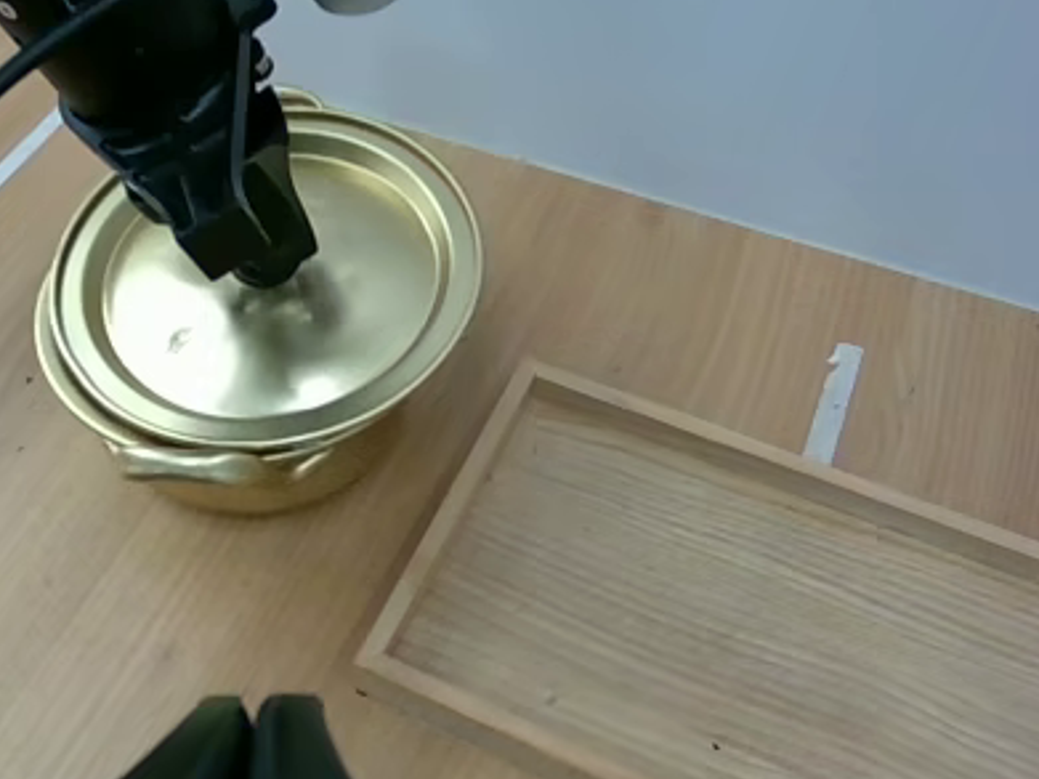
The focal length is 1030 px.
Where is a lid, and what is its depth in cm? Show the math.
Pixel: (197, 360)
Edges: (70, 366), (472, 213)
Size in the image = √((472 - 70)² + (366 - 213)²) = 430 px
True size ≈ 16.9 cm
Depth = focal length · true size / size in the image = 1030 · 16.9 / 430 = 40.5 cm
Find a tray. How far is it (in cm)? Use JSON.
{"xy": [883, 703], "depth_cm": 37.2}
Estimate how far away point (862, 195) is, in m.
0.484
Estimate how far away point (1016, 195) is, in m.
0.450
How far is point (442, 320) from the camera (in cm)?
39.2
